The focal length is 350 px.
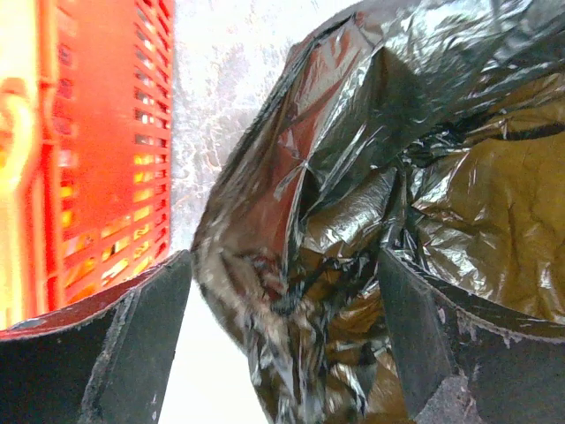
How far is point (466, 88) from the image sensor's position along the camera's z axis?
13.5 cm

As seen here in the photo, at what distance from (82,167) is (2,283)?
2.99 inches

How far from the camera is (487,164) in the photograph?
0.28 meters

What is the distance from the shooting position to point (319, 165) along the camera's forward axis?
0.399ft

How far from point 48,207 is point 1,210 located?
18 millimetres

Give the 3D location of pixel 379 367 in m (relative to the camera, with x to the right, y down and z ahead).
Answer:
(0.043, 0.073, 0.162)

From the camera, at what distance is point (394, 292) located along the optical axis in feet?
0.41

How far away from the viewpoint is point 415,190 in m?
0.30

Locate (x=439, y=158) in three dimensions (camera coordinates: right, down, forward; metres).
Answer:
(0.130, -0.047, 0.296)

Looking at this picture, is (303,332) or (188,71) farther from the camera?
(188,71)

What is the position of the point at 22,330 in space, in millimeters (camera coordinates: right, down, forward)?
(-50, 22, 65)

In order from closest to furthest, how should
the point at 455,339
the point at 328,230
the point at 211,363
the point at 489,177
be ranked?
the point at 455,339, the point at 328,230, the point at 489,177, the point at 211,363

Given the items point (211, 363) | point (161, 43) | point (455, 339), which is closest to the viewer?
point (455, 339)

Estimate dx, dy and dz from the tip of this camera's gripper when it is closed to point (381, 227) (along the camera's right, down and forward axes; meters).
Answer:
(0.051, -0.012, 0.031)

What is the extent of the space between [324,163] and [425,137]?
19.4cm

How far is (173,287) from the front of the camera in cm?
12.5

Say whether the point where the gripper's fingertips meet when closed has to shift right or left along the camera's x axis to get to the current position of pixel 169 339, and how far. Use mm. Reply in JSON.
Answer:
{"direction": "left", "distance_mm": 39}

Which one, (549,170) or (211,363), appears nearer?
(549,170)

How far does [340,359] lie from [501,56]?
139mm

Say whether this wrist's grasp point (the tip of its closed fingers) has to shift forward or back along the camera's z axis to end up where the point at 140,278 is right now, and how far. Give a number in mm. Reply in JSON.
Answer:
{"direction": "back", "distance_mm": 41}

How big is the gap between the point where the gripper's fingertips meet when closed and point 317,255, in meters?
0.02

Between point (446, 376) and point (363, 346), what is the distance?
7.7cm

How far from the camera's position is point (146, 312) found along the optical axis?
3.99 inches

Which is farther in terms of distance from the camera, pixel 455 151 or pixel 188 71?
pixel 188 71

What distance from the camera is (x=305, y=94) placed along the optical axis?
122mm

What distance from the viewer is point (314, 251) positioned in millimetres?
163

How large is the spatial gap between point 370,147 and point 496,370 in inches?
3.97
